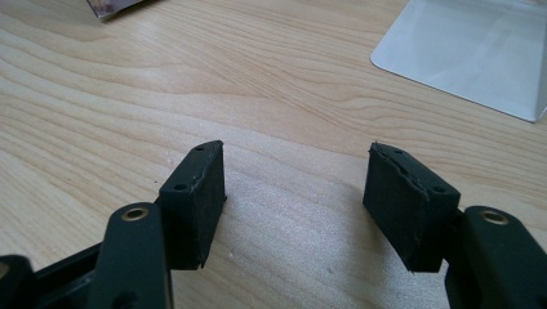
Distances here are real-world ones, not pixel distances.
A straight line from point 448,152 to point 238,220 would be 3.7 inches long.
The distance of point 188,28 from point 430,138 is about 5.9 inches.
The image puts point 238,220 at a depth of 4.0 inches.
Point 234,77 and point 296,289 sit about 4.2 inches from each other.
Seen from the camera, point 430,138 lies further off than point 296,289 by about 1.5 inches.
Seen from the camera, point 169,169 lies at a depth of 4.5 inches.
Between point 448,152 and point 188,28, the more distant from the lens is point 188,28.
